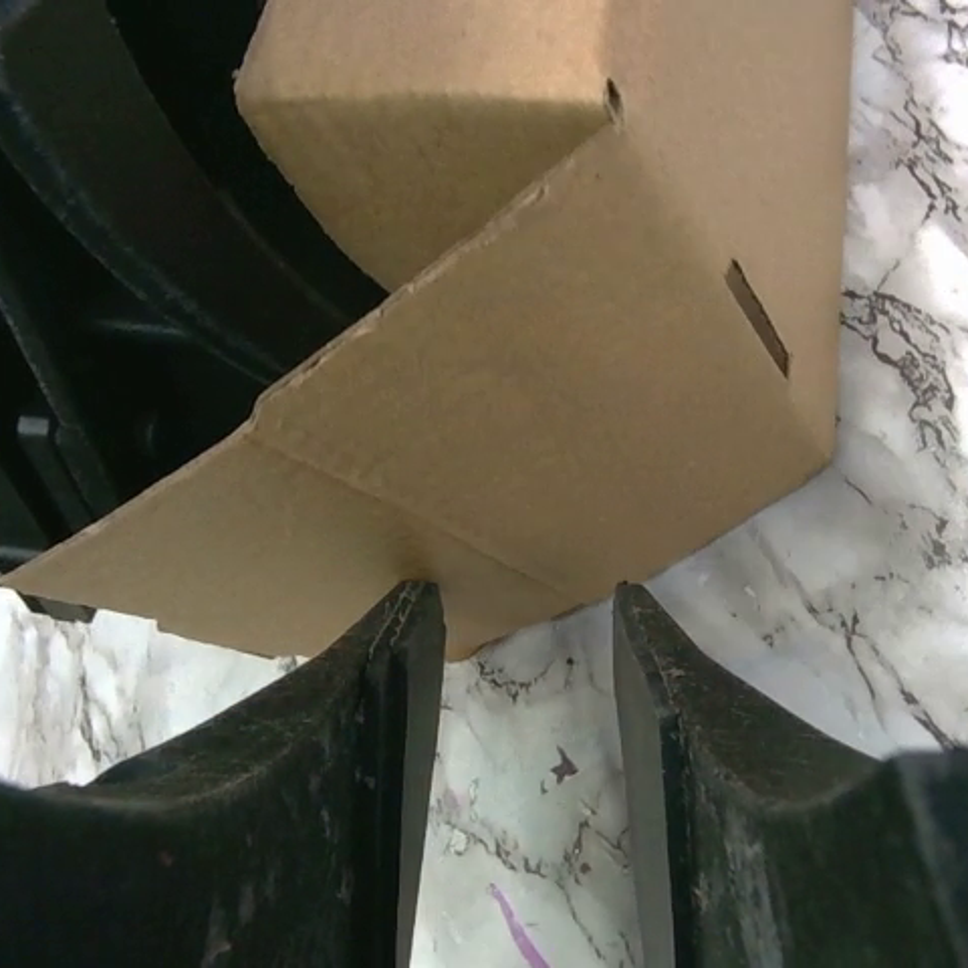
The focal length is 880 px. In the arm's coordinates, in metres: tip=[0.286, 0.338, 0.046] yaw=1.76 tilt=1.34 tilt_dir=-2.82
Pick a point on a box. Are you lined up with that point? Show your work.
Box: at (565, 160)
Going straight down, the gripper lands at: (609, 642)
Gap right in the image ≈ 0.045 m (measured parallel to the ground, though from here the point appears left of the landing spot)
Gap up in the image ≈ 0.020 m
Image right, in the arm's axes = (cos(yaw), sin(yaw)) = (cos(1.76), sin(1.76)) = (-0.188, 0.982)
Image up, in the arm's axes = (-sin(yaw), cos(yaw)) = (-0.982, -0.188)
Move = gap right * image right + gap up * image up = 0.045 * (-0.188, 0.982) + 0.020 * (-0.982, -0.188) = (-0.028, 0.040) m
Goal = tip + move = (0.286, 0.338) + (-0.028, 0.040) = (0.258, 0.378) m
Distance to move = sqrt((-0.028)^2 + 0.040^2) = 0.049 m
Lined up (within 0.02 m)? 0.049 >= 0.02, so no
